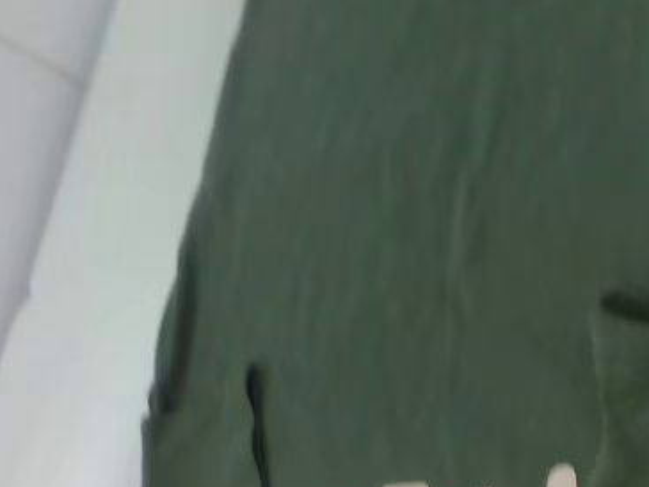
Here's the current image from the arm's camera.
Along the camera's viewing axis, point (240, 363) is 22.8 inches out.
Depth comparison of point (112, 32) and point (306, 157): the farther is point (112, 32).
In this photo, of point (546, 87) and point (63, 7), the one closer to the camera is point (546, 87).
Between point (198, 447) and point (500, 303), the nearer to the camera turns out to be point (500, 303).
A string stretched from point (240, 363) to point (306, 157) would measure 4.9 inches.
